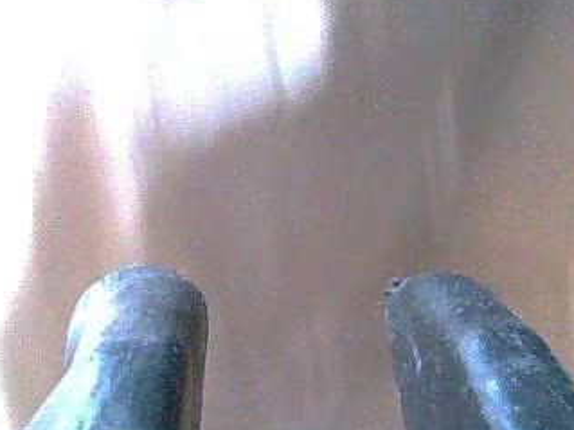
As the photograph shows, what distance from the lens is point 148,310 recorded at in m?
0.080

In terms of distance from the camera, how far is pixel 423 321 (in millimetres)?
85

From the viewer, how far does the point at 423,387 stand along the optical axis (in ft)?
0.280

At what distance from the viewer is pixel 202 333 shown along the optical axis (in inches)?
3.48

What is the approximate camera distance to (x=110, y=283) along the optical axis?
3.55 inches

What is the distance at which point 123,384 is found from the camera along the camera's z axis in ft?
0.218

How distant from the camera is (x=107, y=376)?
0.068 metres

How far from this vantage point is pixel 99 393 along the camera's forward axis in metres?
0.066
